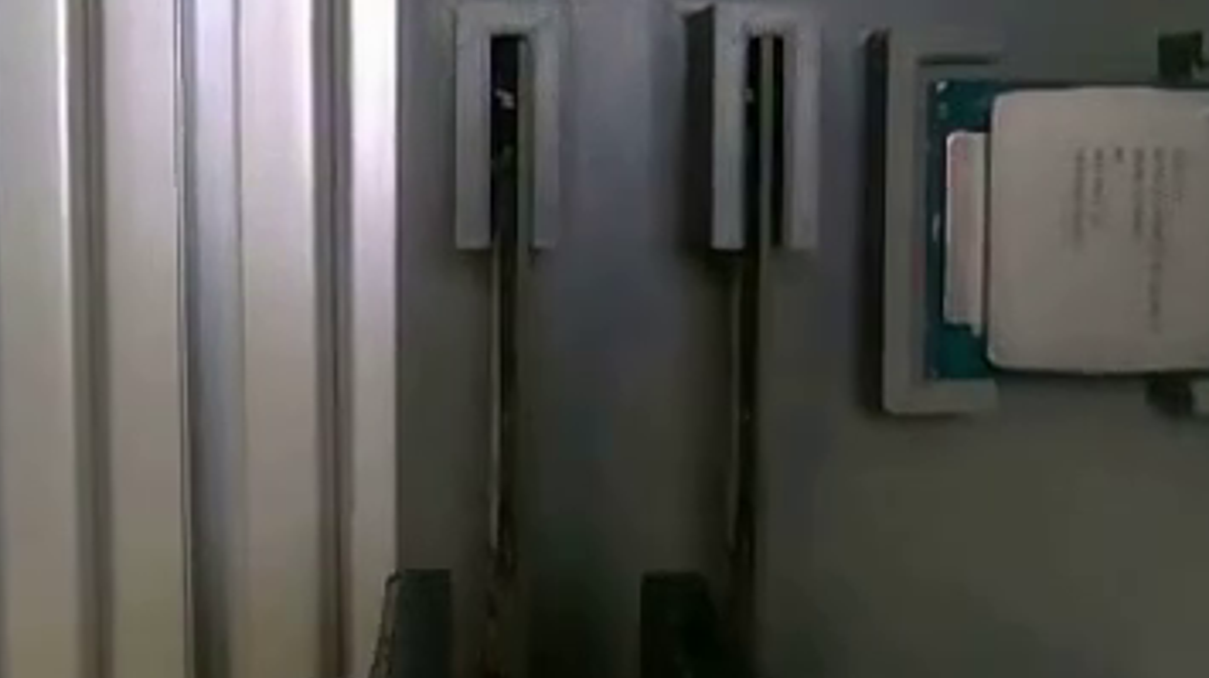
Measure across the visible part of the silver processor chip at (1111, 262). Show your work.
True span ≈ 4.3 cm
Endpoints: (1109, 374), (1116, 87)
Apparent span = √((1116 − 1109)² + (374 − 87)²) = 287 px
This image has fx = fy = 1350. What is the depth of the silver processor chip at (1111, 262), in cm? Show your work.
Depth = focal length × true span / apparent span = 1350 × 4.3 / 287 = 20.2 cm
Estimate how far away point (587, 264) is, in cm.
21.1
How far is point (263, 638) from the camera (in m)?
0.221
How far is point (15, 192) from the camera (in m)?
0.219
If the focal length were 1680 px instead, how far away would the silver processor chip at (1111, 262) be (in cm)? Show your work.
Depth = focal length × true span / apparent span = 1680 × 4.3 / 287 = 25.2 cm
